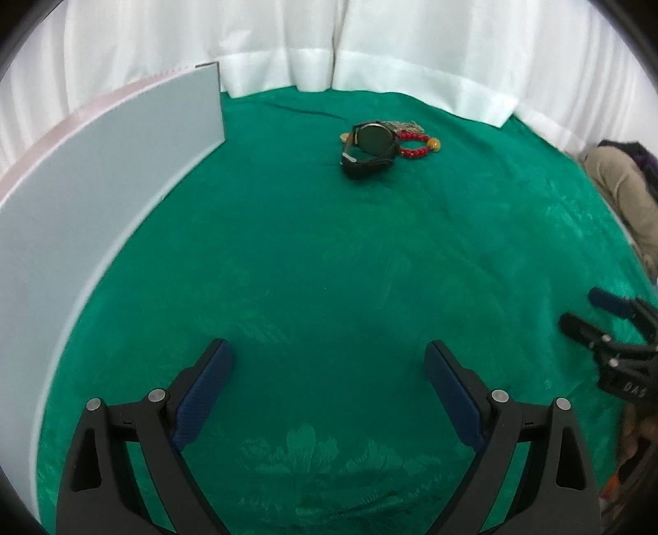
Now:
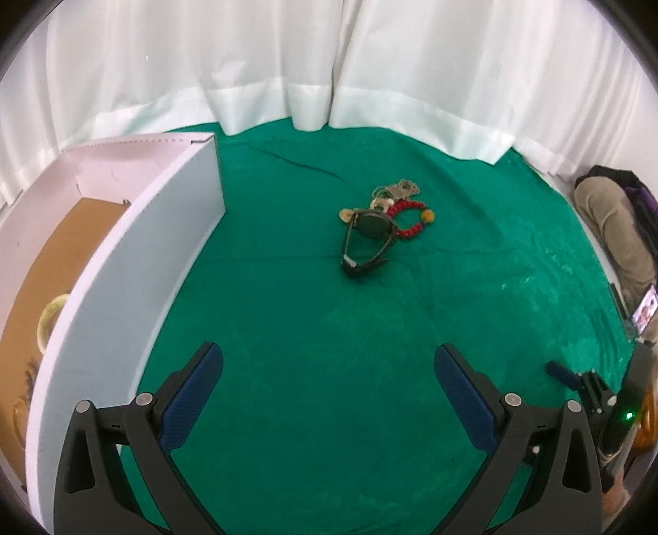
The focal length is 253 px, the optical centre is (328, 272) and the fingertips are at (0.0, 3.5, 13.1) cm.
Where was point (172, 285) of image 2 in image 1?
[158, 189]
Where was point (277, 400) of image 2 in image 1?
[258, 285]
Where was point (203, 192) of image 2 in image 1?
[204, 109]
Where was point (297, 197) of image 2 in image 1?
[299, 129]
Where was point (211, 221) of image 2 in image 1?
[208, 143]
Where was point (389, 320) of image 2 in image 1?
[399, 214]
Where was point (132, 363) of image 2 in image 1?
[100, 246]
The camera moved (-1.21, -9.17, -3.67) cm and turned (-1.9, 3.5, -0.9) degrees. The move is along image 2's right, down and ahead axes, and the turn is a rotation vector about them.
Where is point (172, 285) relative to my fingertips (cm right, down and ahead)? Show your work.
Match in image 1: (158, 189)
Lens distortion: too large to triangulate
Estimated depth: about 19.6 cm
Right of the camera: about -14.0 cm
Down from the camera: about 1.2 cm
Offset = (right, down, depth) - fingertips = (-14.0, 1.2, 19.6) - (0.0, 3.5, 13.1) = (-14.0, -2.3, 6.5) cm
Would the fingertips close on that exact spot? no
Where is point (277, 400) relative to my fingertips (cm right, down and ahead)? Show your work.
Match in image 1: (258, 285)
Lens distortion: too large to triangulate
Estimated depth: about 17.0 cm
Right of the camera: about -3.8 cm
Down from the camera: about 9.7 cm
Offset = (right, down, depth) - fingertips = (-3.8, 9.7, 17.0) - (0.0, 3.5, 13.1) = (-3.8, 6.2, 3.9) cm
Would the fingertips close on that exact spot? no
